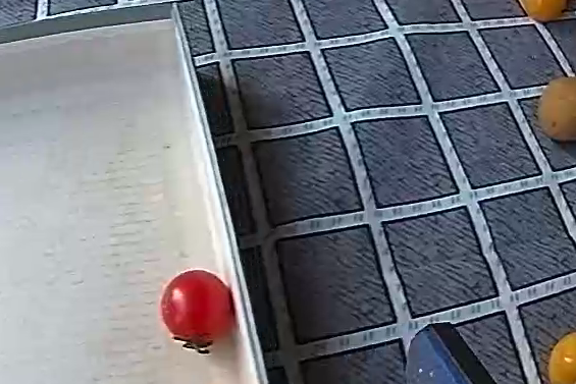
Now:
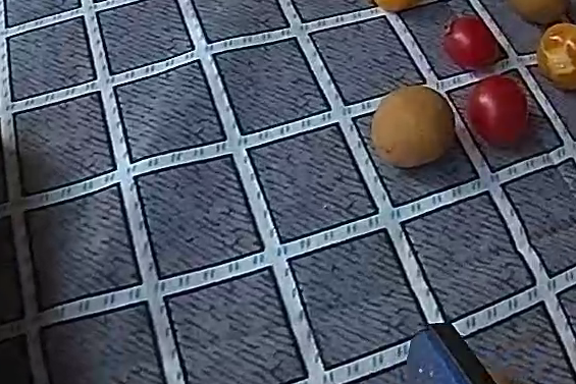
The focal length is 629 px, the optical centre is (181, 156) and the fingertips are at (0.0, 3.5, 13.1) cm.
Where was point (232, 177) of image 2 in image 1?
[429, 133]
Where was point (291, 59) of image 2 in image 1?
[465, 47]
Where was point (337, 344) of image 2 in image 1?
[520, 271]
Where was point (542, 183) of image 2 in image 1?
out of view
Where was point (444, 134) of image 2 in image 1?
out of view
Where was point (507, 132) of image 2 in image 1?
out of view
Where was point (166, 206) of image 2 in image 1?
[379, 149]
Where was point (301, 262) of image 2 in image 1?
[488, 205]
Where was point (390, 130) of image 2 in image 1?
[554, 109]
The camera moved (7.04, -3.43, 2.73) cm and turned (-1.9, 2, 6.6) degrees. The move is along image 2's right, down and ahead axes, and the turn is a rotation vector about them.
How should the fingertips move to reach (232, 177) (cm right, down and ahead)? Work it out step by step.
In image 1: (429, 133)
Lens distortion: too large to triangulate
Depth by eye: about 20.9 cm
Right of the camera = (x - centre x) * depth / focal length = (232 - 181) * 20.9 / 629 = 1.7 cm
Down from the camera = (y - centre y) * depth / focal length = (177 - 156) * 20.9 / 629 = 0.7 cm
From the fingertips = (right, down, depth) - fingertips = (1.7, 0.7, 20.9) - (0.0, 3.5, 13.1) = (1.7, -2.8, 7.8) cm
Between the fingers? no
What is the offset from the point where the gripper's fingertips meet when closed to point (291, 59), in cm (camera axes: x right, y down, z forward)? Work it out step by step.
In image 1: (465, 47)
Lens distortion: too large to triangulate
Depth by eye: about 23.5 cm
Right of the camera = (x - centre x) * depth / focal length = (291 - 181) * 23.5 / 629 = 4.1 cm
Down from the camera = (y - centre y) * depth / focal length = (59 - 156) * 23.5 / 629 = -3.6 cm
From the fingertips = (right, down, depth) - fingertips = (4.1, -3.6, 23.5) - (0.0, 3.5, 13.1) = (4.1, -7.1, 10.4) cm
Between the fingers? no
